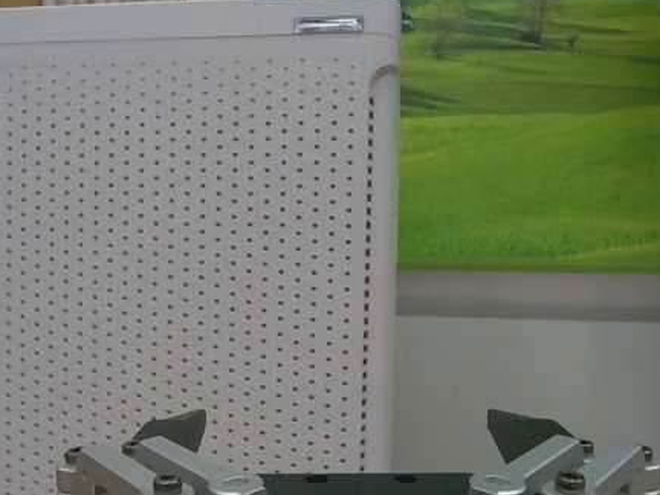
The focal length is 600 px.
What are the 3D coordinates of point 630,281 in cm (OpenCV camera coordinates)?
(53.5, 6.3, 108.0)

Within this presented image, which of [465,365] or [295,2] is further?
[465,365]

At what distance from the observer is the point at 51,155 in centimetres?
65.3

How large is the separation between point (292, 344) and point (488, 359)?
23.84 inches

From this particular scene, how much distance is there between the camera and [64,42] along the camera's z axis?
2.145 feet

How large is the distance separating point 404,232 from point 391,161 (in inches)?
20.24

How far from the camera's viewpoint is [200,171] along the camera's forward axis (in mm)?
632

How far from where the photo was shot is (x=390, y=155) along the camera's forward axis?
0.628m

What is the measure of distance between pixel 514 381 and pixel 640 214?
372 millimetres

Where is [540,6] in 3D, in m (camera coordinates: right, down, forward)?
(0.377, -0.431, 1.113)

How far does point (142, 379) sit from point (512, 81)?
2.765ft

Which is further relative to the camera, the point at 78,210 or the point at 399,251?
the point at 399,251

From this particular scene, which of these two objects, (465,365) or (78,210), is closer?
(78,210)

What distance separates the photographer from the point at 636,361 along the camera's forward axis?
1075 mm

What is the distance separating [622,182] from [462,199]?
0.281m

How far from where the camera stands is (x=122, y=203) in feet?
2.105

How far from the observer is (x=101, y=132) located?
64.6cm

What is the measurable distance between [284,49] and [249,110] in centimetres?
7.1

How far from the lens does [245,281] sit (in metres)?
0.624

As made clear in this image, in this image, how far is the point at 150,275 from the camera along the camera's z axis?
2.086 ft

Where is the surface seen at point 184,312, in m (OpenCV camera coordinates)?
(-0.155, 0.069, 0.630)
